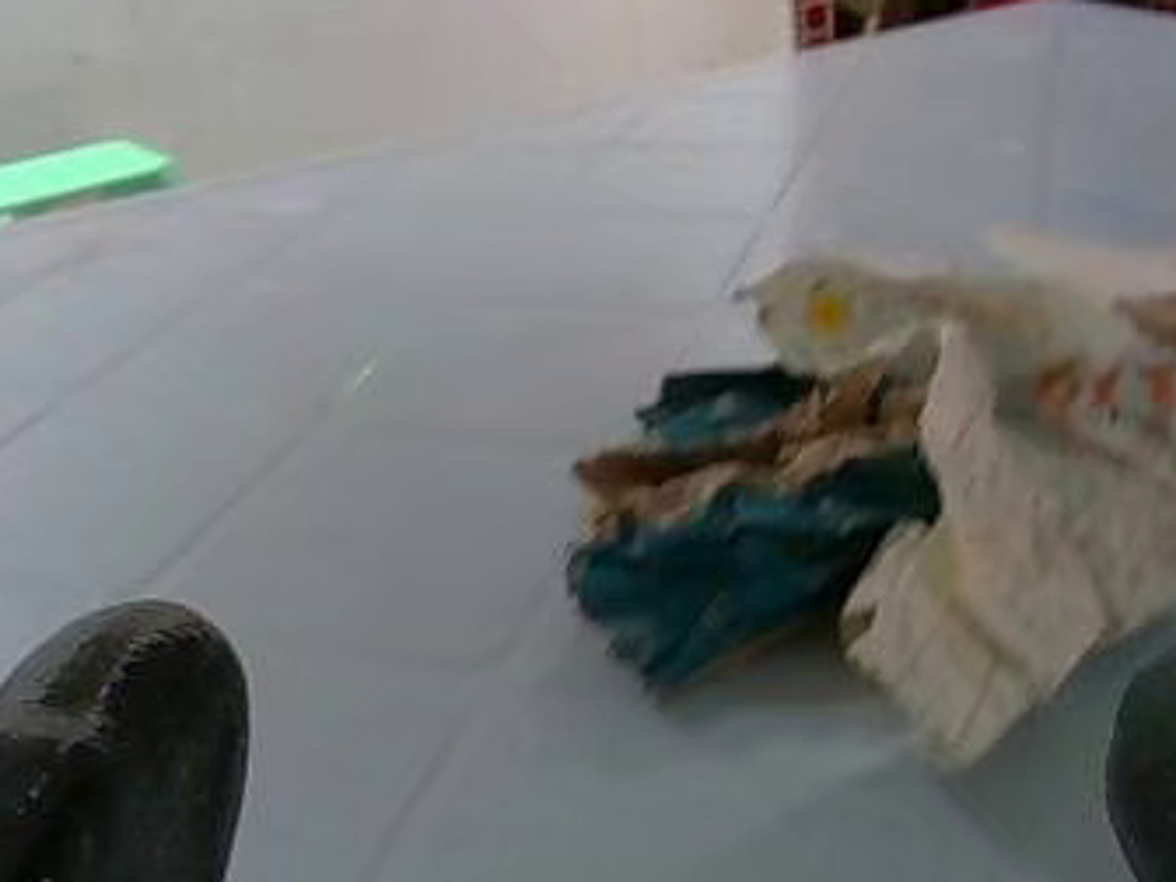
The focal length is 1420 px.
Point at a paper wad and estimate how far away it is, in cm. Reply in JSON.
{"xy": [1104, 463], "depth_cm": 28.8}
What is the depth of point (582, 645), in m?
0.306
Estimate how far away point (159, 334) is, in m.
0.548
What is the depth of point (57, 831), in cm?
6.9
